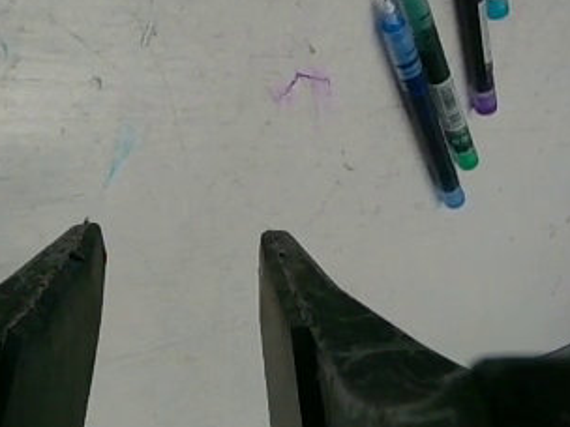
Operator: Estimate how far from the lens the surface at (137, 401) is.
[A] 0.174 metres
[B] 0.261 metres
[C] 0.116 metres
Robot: [B]
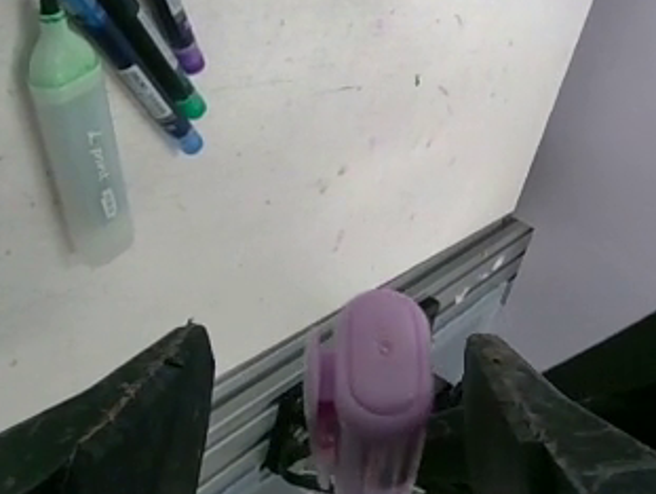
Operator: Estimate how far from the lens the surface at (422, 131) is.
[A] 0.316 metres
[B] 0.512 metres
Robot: [B]
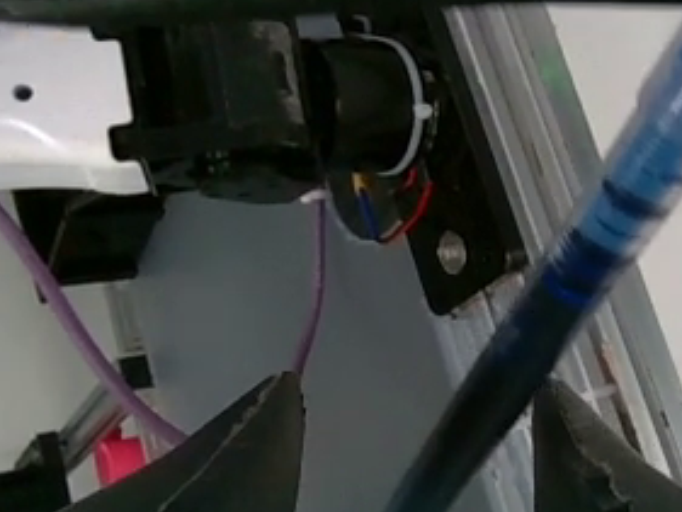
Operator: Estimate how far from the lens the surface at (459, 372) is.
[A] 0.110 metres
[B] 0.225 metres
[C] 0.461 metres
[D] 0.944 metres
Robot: [C]
